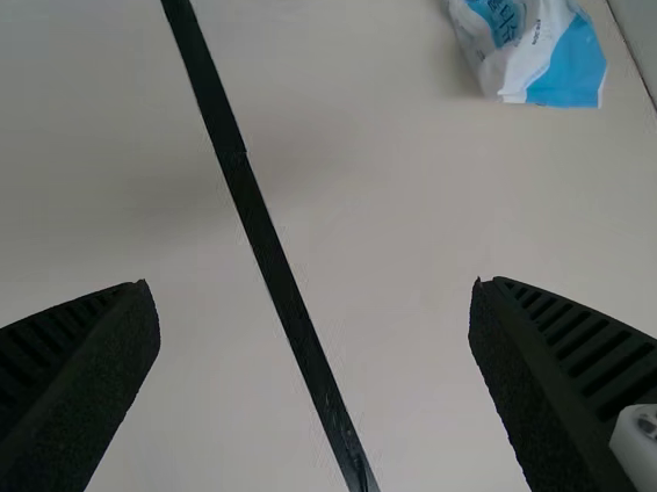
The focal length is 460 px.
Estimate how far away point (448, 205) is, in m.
0.317
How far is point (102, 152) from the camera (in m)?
0.293
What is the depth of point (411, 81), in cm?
32.4
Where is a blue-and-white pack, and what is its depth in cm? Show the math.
Position in the image: (527, 40)
Edge pixels: (461, 45), (598, 45)
Apparent size = 598 - 461 = 137 px
Real size ~ 9.1 cm
Distance from the camera = focal length * real size / apparent size = 460 * 9.1 / 137 = 30.6 cm
